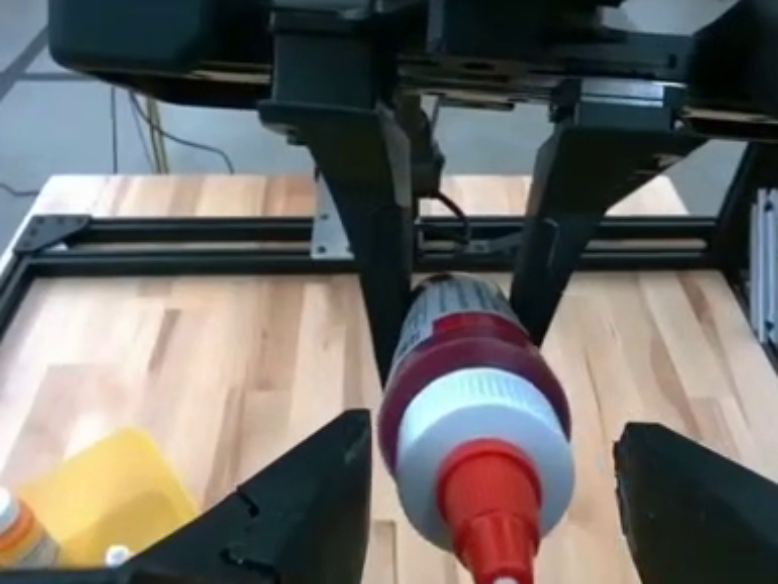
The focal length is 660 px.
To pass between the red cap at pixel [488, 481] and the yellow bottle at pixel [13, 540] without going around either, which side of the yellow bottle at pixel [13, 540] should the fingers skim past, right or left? right
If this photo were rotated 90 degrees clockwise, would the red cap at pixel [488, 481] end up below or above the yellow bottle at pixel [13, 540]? below
